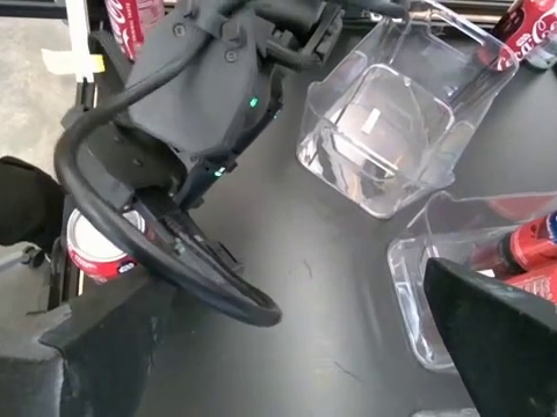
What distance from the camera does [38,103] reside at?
1405 mm

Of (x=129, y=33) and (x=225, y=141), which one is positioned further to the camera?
(x=129, y=33)

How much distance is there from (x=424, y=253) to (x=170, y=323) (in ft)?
0.967

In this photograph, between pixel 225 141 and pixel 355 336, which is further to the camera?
pixel 355 336

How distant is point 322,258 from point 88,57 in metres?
0.377

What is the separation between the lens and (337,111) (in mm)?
514

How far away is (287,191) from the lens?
45.1 centimetres

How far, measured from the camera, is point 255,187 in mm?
446

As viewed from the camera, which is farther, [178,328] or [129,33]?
[129,33]

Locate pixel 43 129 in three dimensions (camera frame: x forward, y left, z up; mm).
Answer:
(1361, 874, 296)

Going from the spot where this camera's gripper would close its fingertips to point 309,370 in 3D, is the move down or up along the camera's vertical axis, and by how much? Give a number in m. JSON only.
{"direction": "down", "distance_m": 0.141}

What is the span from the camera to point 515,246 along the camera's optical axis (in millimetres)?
451

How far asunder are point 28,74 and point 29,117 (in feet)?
0.718

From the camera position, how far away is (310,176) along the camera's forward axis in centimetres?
46.6

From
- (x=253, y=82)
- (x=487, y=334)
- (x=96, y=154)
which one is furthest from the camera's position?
(x=96, y=154)

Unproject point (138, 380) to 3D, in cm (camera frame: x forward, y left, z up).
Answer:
(8.4, 3.2, -3.9)

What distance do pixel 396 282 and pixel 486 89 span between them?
0.887 ft

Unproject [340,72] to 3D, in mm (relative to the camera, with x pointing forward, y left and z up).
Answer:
(450, -73, 162)

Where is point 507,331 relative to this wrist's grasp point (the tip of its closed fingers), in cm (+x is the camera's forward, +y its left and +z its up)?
(-3.3, -3.9, -0.6)

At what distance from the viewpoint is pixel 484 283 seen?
8.7 centimetres

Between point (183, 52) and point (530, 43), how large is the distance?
22.53 inches

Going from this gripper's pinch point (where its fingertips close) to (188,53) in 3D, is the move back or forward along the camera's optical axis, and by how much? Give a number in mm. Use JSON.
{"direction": "forward", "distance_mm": 65}

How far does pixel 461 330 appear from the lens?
0.297 feet

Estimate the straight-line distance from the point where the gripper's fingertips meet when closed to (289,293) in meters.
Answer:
0.301

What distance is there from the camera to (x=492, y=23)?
63.6 cm

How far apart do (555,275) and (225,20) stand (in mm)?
343

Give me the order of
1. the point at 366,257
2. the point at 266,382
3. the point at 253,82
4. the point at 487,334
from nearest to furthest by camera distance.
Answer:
the point at 487,334
the point at 253,82
the point at 266,382
the point at 366,257
